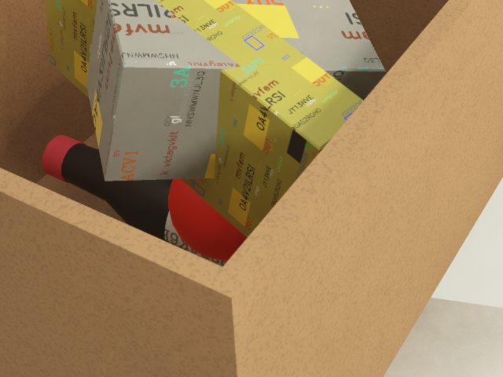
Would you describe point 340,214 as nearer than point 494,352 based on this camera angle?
Yes

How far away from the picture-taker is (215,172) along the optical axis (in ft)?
1.381

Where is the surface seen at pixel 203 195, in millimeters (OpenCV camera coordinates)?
(-24, 3, 441)

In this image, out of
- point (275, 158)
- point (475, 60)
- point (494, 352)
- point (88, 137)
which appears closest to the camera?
point (275, 158)

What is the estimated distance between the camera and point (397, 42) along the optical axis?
0.667 meters

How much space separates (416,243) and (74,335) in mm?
200

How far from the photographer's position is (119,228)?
296 mm

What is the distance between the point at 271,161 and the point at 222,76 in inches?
1.68

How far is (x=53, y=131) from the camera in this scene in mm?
636

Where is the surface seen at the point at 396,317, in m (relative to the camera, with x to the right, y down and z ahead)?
(0.081, 0.072, 0.486)

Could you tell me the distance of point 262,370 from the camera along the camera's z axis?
0.321 metres

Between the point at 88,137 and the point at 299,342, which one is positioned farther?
the point at 88,137

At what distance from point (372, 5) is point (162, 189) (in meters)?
0.232

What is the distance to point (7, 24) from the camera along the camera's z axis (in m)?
0.558

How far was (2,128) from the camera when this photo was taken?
1.929 feet

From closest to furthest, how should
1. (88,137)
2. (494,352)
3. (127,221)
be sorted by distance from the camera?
(494,352) → (127,221) → (88,137)

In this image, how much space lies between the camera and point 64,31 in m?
0.453

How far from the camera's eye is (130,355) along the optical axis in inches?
13.17

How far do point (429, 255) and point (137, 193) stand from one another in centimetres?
18.5

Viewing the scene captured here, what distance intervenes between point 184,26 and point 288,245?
5.21 inches

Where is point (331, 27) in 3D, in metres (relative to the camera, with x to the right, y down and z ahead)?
(0.038, -0.076, 0.411)

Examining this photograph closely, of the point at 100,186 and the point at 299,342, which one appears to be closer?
the point at 299,342

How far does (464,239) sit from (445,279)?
0.037m
